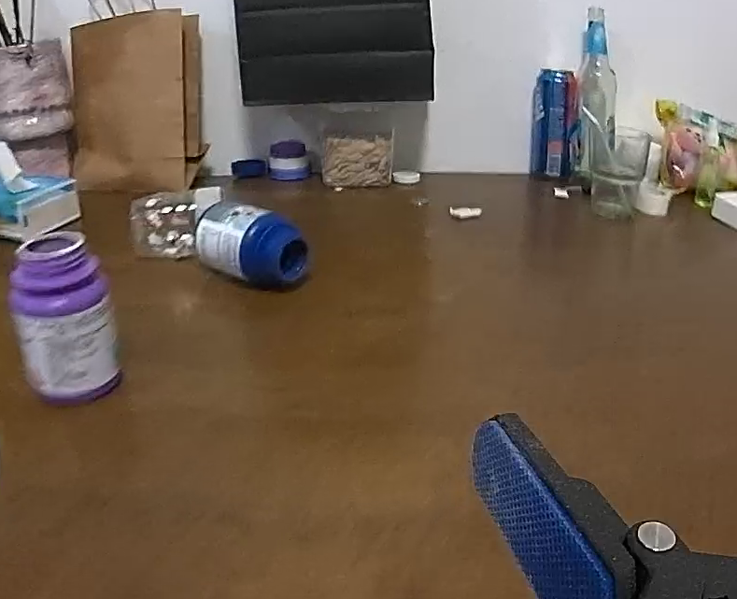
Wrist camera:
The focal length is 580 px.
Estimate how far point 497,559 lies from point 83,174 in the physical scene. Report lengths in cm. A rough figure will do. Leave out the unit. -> 77
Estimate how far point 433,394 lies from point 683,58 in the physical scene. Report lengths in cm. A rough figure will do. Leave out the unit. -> 78
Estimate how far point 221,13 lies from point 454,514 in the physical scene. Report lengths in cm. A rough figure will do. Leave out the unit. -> 74
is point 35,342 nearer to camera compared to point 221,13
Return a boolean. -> true
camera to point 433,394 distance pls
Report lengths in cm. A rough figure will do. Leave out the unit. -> 36
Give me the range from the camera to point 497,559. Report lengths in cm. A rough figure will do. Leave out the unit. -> 24
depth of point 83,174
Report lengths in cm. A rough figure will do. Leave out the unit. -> 76
